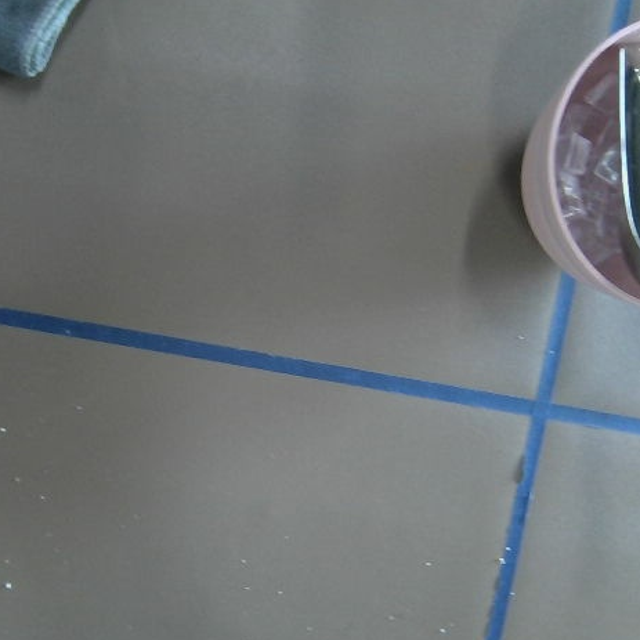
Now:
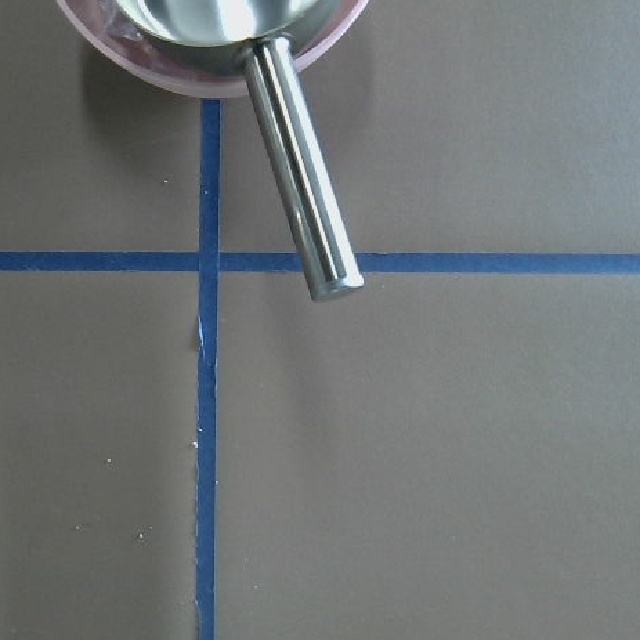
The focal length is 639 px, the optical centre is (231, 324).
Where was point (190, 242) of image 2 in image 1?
[529, 391]
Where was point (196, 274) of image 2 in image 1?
[529, 418]
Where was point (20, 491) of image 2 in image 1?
[348, 580]
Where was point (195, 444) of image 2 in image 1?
[501, 559]
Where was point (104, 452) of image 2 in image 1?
[425, 557]
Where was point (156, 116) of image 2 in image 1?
[523, 280]
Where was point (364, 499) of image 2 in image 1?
[622, 621]
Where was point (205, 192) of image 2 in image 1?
[549, 351]
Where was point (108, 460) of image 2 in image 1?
[427, 564]
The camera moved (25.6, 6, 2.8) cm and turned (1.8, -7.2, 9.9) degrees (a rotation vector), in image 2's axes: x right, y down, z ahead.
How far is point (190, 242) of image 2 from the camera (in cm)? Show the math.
Match in image 1: (529, 391)
Lens distortion: small
Corrected for the turn = (529, 391) rotated by (-1.8, 7.2, -9.9) degrees = (644, 353)
Parallax in x = 644 − 190 = 454 px
Pixels from centre = 644 − 231 = 413 px
Depth = (focal length × move right − pixels from centre × move ahead) / parallax = (639 × 25.6 − 413 × 2.8) / 454 = (16358.4 − 1156.4) / 454 = 15202 / 454 = 33.5 cm
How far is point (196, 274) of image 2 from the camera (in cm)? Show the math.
Match in image 1: (529, 418)
Lens distortion: small
Corrected for the turn = (529, 418) rotated by (-1.8, 7.2, -9.9) degrees = (649, 382)
Parallax in x = 649 − 196 = 453 px
Pixels from centre = 649 − 231 = 418 px
Depth = (focal length × move right − pixels from centre × move ahead) / parallax = (639 × 25.6 − 418 × 2.8) / 453 = (16358.4 − 1170.4) / 453 = 15188 / 453 = 33.5 cm
